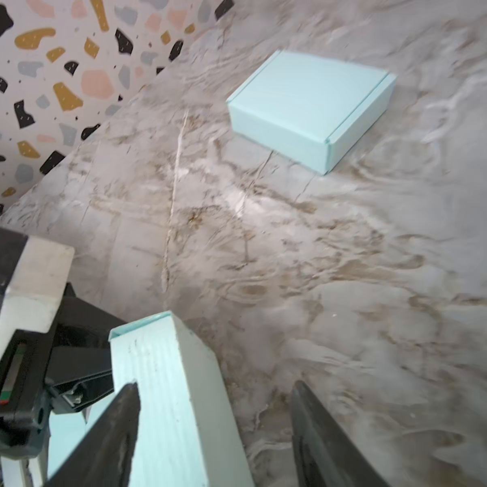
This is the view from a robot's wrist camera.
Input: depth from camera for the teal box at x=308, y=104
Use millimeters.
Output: 295 millimeters
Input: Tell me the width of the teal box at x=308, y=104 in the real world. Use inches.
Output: 6.1 inches
